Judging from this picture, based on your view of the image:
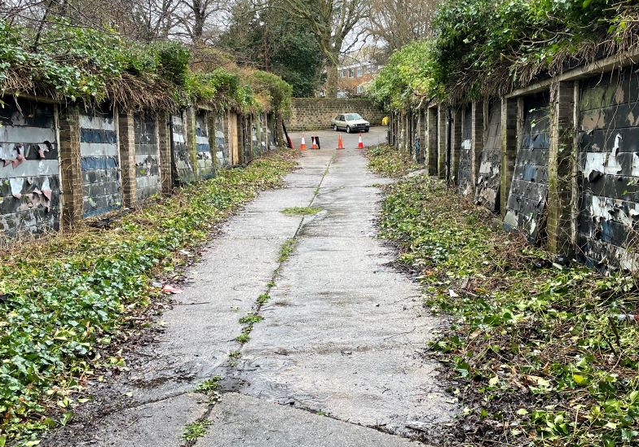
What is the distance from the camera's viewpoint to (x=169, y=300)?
660 centimetres

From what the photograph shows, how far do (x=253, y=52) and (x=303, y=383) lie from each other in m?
35.6

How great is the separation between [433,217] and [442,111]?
5.18 m

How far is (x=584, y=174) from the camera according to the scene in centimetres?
605

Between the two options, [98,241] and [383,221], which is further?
[383,221]

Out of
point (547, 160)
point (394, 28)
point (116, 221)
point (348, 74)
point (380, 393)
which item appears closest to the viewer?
point (380, 393)

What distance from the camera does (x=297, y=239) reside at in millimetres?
9770

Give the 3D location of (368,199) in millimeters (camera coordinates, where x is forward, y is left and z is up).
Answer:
(14008, -1202, 574)

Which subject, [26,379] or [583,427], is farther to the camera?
[26,379]

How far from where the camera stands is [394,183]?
16.3m

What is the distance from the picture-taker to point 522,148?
315 inches

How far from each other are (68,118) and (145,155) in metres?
3.20

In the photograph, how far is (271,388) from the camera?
14.2 ft

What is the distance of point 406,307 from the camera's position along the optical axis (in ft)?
19.8

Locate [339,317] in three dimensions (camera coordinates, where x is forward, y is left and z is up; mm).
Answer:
(5833, -206, -939)

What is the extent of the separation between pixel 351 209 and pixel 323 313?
6906mm

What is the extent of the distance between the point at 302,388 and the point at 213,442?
0.85m

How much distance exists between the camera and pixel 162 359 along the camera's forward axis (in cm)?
501

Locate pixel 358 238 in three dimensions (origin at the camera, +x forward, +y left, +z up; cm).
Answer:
(976, -66, -24)

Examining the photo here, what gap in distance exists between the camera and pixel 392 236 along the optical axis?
31.6ft

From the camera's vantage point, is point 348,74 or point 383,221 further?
point 348,74

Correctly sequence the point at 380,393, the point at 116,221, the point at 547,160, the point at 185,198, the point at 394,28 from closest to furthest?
the point at 380,393, the point at 547,160, the point at 116,221, the point at 185,198, the point at 394,28

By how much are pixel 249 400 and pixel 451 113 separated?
10597 mm
